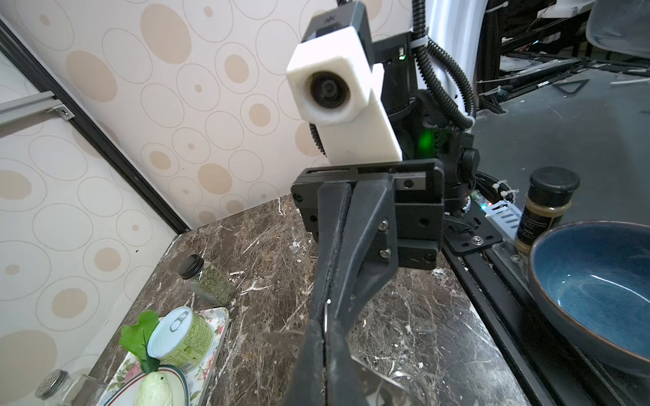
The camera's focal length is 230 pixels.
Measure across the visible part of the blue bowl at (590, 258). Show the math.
True size ≈ 13.0 cm
Edge pixels: (589, 221), (589, 354)
Size in the image = 354 - 221 = 133 px
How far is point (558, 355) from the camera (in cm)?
23.3
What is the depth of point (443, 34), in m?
0.241
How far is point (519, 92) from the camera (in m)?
0.593
